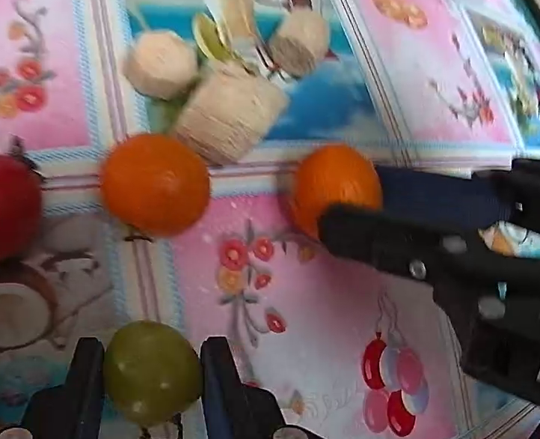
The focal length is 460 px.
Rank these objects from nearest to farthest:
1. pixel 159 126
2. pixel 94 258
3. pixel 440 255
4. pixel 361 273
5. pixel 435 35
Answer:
1. pixel 440 255
2. pixel 94 258
3. pixel 159 126
4. pixel 361 273
5. pixel 435 35

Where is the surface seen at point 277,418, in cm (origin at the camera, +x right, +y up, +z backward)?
(0.3, -4.1, -9.0)

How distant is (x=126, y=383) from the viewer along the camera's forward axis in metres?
0.107

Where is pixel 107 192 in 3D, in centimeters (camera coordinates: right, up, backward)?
(-4.9, 0.8, -13.2)

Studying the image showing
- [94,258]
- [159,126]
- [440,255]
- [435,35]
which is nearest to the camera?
[440,255]

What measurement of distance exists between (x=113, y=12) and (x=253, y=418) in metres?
0.170

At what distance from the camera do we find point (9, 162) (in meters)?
0.117

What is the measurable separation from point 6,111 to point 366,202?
0.436ft

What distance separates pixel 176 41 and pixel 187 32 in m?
0.032

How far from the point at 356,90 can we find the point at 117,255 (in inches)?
5.96

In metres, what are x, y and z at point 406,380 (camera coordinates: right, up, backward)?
(0.064, -0.070, -0.192)

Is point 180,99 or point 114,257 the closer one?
point 114,257

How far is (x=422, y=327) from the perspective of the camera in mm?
205

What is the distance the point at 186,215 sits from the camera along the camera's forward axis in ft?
0.455

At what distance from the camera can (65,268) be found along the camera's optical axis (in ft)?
0.452

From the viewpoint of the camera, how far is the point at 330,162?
161 mm

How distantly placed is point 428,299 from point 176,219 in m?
0.136

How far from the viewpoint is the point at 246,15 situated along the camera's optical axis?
0.213 meters

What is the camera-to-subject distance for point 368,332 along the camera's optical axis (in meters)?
0.189

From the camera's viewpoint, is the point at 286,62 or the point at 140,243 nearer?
the point at 140,243

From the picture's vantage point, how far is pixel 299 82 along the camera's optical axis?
0.214 m

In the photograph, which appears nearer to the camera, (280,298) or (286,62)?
(280,298)

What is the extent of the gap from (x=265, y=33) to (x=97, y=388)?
0.590 feet
